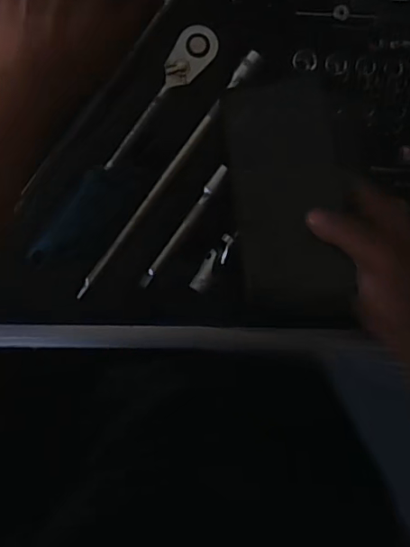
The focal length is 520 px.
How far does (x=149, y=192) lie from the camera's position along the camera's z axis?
1.412 ft

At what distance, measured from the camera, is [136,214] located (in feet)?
1.418

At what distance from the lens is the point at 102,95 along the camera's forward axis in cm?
40.7

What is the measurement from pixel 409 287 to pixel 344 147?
0.117 metres

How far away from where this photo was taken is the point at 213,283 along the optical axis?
1.440 feet

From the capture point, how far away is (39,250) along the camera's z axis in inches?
16.36

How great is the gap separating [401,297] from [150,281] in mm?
193

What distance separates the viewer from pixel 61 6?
34.9 centimetres

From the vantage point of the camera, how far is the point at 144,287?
43.8cm

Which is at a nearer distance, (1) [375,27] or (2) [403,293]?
(2) [403,293]

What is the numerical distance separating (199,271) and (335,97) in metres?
0.181

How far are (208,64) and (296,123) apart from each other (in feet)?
0.292

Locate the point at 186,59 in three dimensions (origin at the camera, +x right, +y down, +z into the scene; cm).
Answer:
(-1.5, -17.5, 41.4)

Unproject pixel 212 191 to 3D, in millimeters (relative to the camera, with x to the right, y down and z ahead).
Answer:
(6, -69, 432)

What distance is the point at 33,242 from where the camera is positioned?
413mm

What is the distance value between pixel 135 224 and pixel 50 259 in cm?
7.4

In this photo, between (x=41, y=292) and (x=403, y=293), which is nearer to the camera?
(x=403, y=293)

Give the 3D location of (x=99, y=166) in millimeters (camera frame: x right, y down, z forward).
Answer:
(-86, -88, 419)

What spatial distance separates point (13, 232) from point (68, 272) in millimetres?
55

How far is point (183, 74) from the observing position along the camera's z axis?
1.366ft
